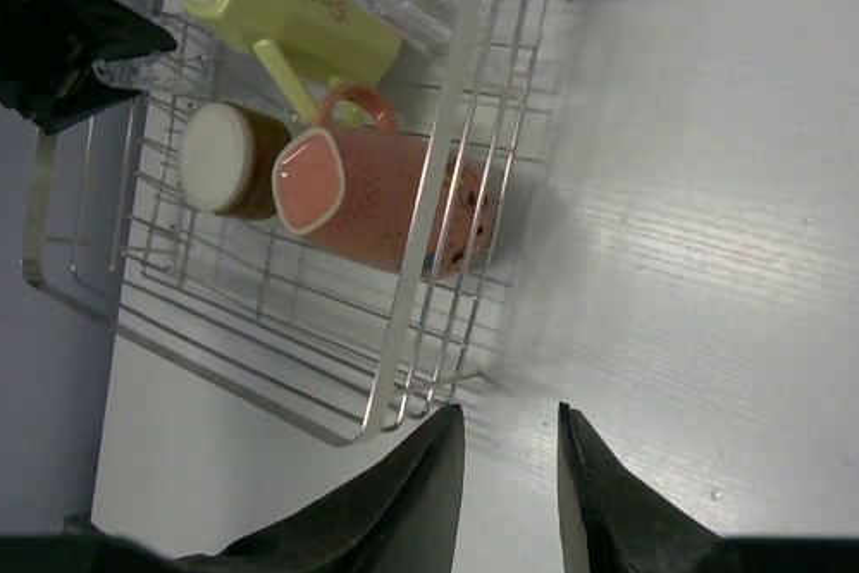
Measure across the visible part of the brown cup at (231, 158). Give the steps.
True span ≈ 6.4 cm
Edges: (219, 215), (242, 108)
Span in pixels = √((242 - 219)² + (215 - 108)²) = 109 px
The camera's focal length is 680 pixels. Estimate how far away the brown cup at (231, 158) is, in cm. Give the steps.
Depth = focal length · true span / span in pixels = 680 · 6.4 / 109 = 39.9 cm
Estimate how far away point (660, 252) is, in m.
0.37
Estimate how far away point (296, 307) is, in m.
0.53
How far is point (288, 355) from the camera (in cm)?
52.9
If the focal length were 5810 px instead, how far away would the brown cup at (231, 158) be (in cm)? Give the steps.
Depth = focal length · true span / span in pixels = 5810 · 6.4 / 109 = 341.1 cm
